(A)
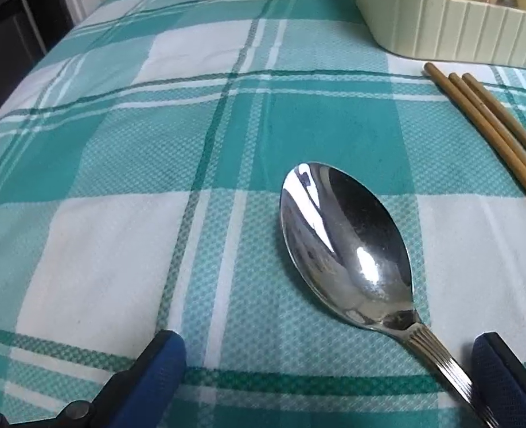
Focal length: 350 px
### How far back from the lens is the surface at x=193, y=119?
187 mm

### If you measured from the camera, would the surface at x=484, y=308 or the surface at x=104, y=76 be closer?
the surface at x=484, y=308

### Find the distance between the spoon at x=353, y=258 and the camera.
113 mm

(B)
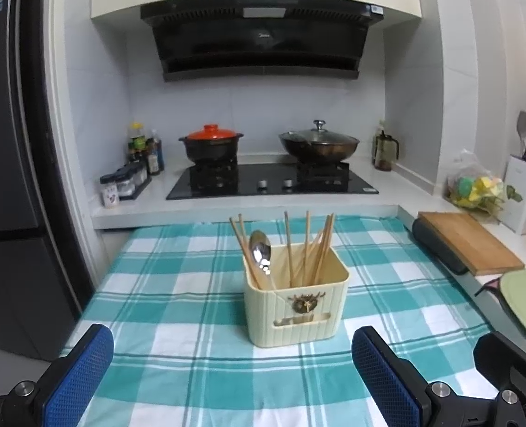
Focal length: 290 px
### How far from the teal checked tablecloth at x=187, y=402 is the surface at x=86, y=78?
988 mm

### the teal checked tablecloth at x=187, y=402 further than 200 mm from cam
yes

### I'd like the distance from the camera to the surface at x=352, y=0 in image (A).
272 mm

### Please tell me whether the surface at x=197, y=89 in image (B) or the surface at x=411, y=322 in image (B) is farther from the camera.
the surface at x=197, y=89 in image (B)

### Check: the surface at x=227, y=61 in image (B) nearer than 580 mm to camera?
no

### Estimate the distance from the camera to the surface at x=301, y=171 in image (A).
128 mm

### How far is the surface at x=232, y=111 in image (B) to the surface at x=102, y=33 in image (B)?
684 mm

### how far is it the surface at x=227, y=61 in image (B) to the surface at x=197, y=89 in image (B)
211 mm

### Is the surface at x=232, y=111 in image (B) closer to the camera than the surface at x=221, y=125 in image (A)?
no

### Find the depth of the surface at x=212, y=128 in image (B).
1031 mm

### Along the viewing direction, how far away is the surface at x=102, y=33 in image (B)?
826 mm

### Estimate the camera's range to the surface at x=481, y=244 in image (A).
118 mm

